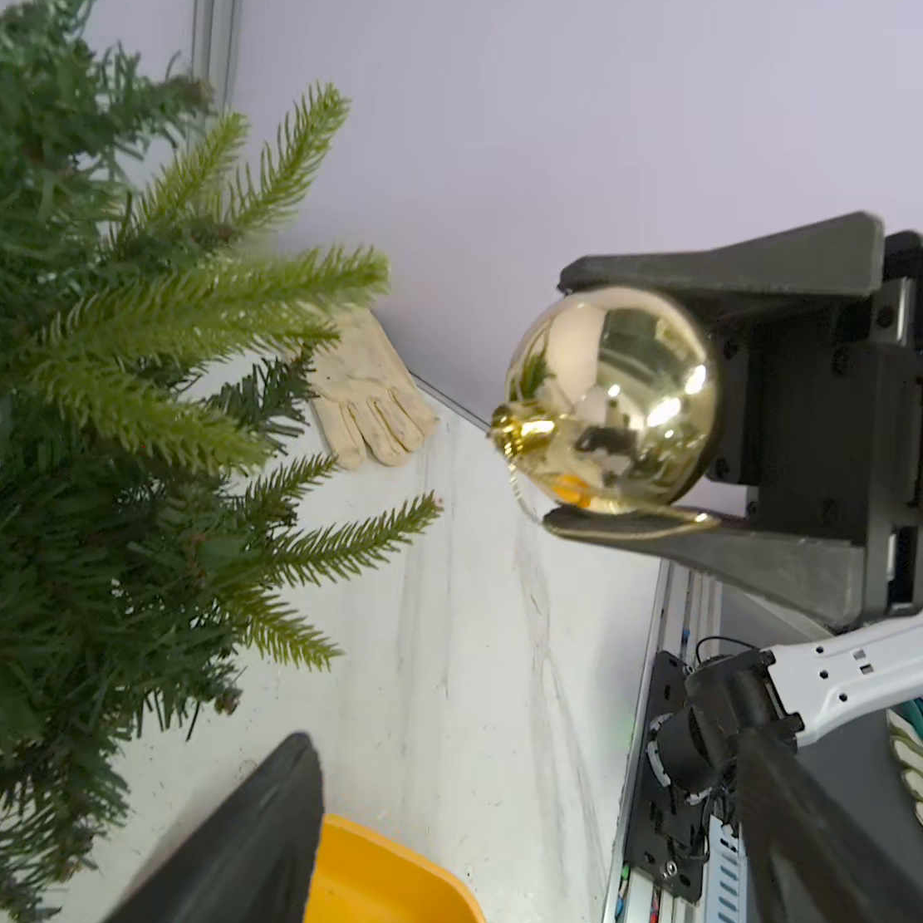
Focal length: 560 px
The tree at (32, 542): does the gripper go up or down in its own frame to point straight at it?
down
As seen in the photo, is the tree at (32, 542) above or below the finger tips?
above
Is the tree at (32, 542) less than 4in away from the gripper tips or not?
no
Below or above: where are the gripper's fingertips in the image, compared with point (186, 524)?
below
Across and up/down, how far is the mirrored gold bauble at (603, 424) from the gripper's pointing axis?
0.6in right and 1.4in up
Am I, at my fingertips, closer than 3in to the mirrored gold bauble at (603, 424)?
yes
